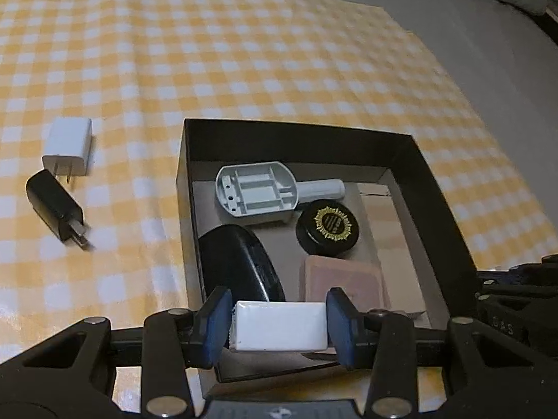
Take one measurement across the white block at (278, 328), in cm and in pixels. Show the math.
Real size ≈ 1.9 cm
Endpoints: (278, 351), (279, 302)
Size in pixels = √((279 - 278)² + (351 - 302)²) = 49 px
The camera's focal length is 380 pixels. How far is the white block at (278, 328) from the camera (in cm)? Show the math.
Distance = focal length · real size / size in pixels = 380 · 1.9 / 49 = 14.7 cm
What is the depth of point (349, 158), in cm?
32.8
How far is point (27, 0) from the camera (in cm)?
37.4
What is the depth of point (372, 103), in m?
0.45
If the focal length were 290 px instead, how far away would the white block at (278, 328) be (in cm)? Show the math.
Distance = focal length · real size / size in pixels = 290 · 1.9 / 49 = 11.2 cm
